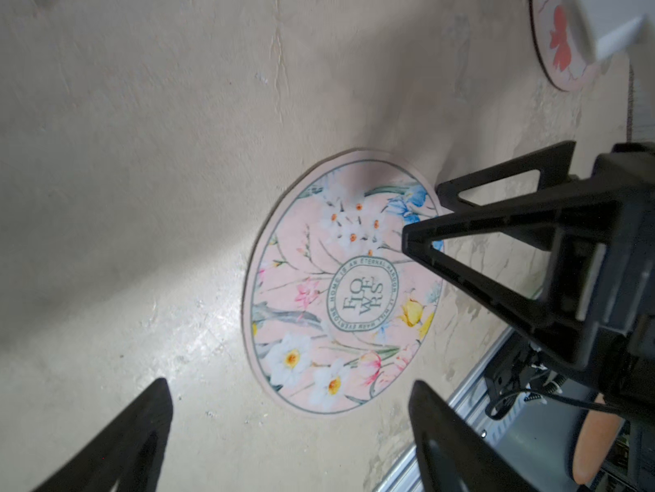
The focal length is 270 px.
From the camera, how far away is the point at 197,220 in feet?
0.425

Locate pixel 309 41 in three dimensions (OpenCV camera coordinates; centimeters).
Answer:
(-1.0, -10.1, 14.3)

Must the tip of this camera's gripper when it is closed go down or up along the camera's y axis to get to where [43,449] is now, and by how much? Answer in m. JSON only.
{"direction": "down", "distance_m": 0.037}

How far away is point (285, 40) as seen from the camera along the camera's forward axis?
0.136 meters

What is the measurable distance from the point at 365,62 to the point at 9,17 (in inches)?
6.19

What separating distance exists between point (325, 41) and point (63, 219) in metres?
0.149

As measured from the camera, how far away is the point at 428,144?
0.667 ft

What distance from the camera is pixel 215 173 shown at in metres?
0.130

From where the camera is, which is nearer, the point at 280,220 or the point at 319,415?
the point at 280,220

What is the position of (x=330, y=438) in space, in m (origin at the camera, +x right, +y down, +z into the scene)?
(0.001, 0.132, 0.206)

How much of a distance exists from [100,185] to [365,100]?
14.6 cm

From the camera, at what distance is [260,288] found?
0.154 metres

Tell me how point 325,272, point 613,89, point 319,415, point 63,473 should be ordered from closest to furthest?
point 63,473, point 325,272, point 319,415, point 613,89

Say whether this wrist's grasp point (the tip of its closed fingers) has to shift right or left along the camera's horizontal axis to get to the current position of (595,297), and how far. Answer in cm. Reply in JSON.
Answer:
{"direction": "right", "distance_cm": 11.3}

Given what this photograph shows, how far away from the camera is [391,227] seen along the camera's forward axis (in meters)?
0.199

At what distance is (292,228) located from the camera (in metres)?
0.158

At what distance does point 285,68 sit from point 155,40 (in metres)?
0.060

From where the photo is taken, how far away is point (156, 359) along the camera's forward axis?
131 mm

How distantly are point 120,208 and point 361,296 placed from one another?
149 millimetres

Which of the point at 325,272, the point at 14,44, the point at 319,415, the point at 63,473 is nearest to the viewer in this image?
the point at 63,473

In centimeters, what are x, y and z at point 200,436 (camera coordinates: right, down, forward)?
(-7.3, 10.1, 15.1)

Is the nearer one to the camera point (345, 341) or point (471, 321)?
point (345, 341)

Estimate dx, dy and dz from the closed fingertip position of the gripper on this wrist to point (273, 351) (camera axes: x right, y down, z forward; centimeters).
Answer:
(-2.5, 1.1, 7.1)

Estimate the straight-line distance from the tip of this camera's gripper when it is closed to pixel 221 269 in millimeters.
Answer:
75

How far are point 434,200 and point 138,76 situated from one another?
197 mm

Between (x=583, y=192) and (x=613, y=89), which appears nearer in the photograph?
(x=583, y=192)

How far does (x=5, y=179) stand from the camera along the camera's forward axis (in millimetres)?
91
